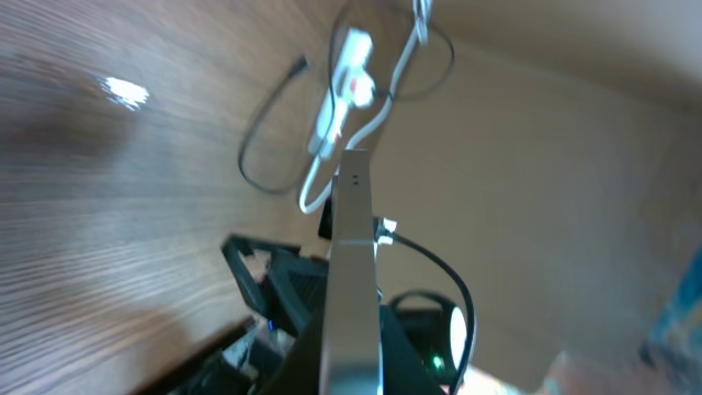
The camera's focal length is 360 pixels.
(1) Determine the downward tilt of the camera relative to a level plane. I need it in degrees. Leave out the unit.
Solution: 14
